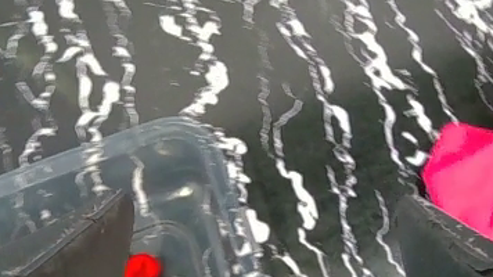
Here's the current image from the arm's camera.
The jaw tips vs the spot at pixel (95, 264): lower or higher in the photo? higher
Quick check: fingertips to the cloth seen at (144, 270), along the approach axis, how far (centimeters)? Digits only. 12.4
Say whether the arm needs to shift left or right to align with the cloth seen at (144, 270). left
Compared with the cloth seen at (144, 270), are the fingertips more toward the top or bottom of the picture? top
